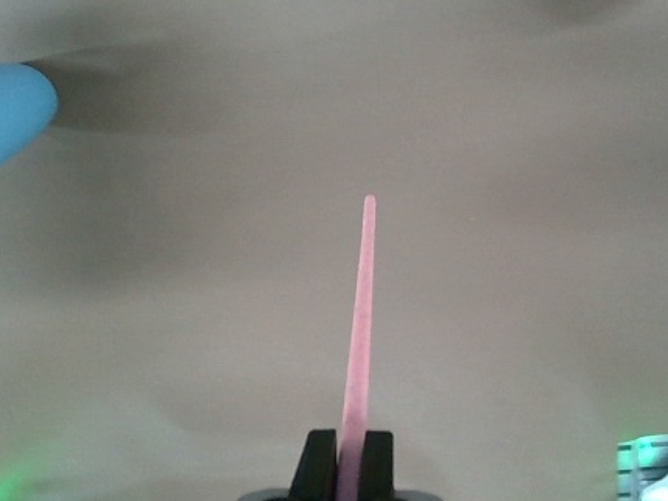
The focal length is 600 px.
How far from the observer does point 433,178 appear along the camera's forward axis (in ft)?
1.731

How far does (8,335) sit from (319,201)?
0.395 m

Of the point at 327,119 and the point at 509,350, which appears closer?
the point at 327,119

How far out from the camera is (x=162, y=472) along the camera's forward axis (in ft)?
2.529

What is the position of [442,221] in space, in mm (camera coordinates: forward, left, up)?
(547, -101, 26)

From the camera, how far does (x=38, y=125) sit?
513 millimetres

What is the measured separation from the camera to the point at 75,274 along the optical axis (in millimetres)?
639

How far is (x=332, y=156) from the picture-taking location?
0.533 metres

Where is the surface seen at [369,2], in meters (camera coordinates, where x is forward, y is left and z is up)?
(0.466, -0.028, 0.193)

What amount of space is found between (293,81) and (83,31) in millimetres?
177

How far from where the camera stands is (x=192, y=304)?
2.086ft

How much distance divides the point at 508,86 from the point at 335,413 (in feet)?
1.313

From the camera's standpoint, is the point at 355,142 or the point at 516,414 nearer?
the point at 355,142

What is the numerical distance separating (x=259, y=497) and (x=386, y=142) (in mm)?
423

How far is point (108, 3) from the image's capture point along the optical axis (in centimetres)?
50.0

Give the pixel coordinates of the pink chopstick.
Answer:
(357, 325)

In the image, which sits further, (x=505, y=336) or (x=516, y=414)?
(x=516, y=414)

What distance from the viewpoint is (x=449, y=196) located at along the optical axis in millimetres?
534
